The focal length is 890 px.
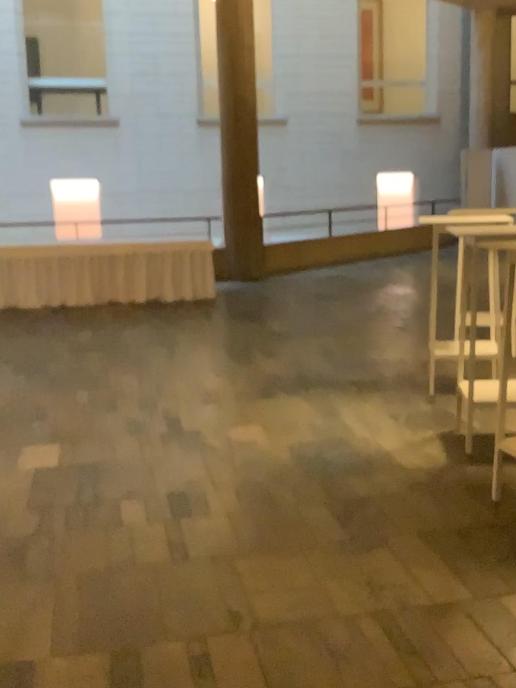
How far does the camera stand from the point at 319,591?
321cm

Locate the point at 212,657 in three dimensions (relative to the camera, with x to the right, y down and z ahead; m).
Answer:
(-0.14, 0.97, 2.80)

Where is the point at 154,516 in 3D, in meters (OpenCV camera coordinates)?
(-0.45, 0.76, 3.96)

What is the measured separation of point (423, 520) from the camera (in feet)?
12.5

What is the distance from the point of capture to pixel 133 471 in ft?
14.9

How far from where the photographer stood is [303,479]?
14.3ft

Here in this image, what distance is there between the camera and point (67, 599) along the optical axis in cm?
322

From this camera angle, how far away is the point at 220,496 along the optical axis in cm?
419

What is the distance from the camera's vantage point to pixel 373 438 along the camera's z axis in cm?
494

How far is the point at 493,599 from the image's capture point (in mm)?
3099

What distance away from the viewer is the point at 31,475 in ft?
14.8
